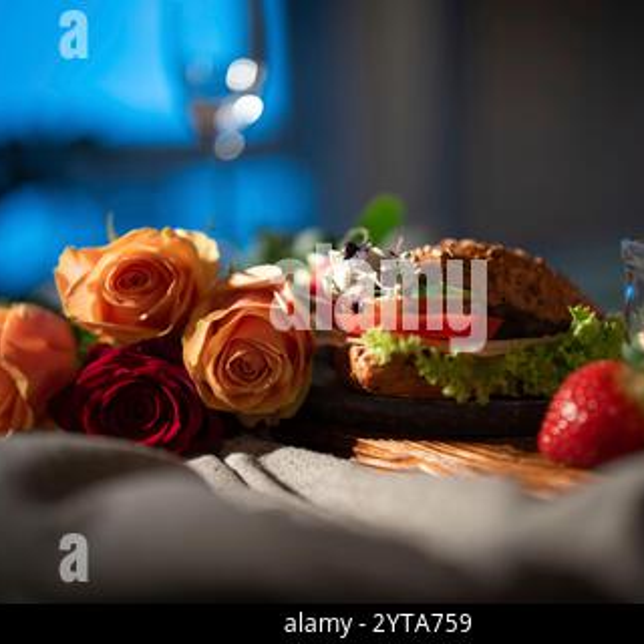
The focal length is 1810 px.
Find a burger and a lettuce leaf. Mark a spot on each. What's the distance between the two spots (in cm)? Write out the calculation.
Burger: pixel (431, 339), depth: about 71.7 cm
Lettuce leaf: pixel (508, 365), depth: about 71.0 cm
Offset in the image plane: about 3.1 cm
Depth offset = 71.7 - 71.0 = 0.7 cm
Straight-line distance = sqrt(offset in the image plane^2 + depth offset^2) = sqrt(3.1^2 + 0.7^2) = 3.2 cm
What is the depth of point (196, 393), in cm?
73.0
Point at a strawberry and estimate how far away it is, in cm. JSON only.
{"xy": [600, 415], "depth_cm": 61.1}
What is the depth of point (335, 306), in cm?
76.4
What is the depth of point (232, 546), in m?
0.532
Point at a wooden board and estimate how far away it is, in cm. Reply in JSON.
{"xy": [427, 433], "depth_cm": 71.0}
